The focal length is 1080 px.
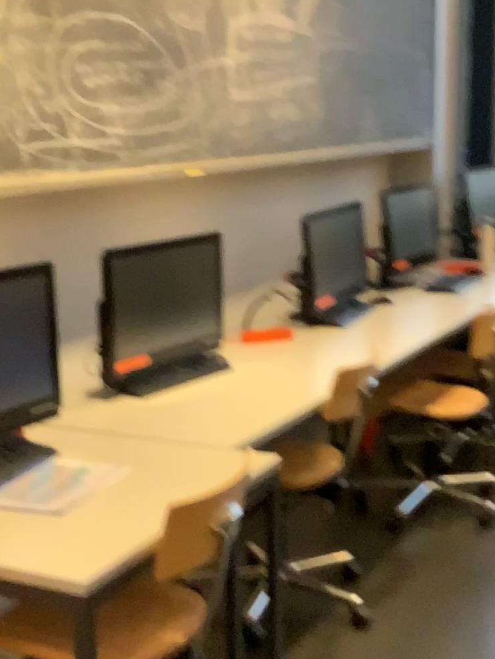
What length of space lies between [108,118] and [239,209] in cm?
134

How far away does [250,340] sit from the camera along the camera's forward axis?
373 cm

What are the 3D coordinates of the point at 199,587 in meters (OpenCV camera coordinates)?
(-0.11, 0.59, 2.46)

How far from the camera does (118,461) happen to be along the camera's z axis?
96.6 inches

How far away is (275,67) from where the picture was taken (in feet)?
14.0

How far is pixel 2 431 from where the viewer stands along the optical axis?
263 centimetres

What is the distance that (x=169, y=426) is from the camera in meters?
2.76

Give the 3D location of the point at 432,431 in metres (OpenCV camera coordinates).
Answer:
(0.76, 0.42, 4.48)

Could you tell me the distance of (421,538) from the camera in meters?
3.87

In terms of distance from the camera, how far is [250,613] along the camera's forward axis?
2667 millimetres

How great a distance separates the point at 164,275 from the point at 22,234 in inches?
17.8

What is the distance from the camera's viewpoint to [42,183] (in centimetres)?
312

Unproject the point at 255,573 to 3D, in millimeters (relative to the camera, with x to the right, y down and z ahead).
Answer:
(19, 607, 2676)

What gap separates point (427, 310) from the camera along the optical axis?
4.43 meters
